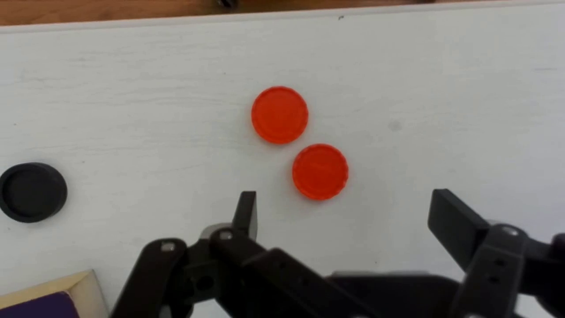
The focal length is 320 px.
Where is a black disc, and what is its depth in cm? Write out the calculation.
Position in the image: (31, 192)
Edges: (33, 162), (33, 222)
Size in the image = 222 − 162 = 60 px
Physical size ≈ 3.1 cm
Depth = focal length × physical size ÷ size in the image = 320 × 3.1 ÷ 60 = 16.5 cm
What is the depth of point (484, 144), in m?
0.193
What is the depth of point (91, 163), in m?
0.175
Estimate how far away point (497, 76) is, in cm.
19.1
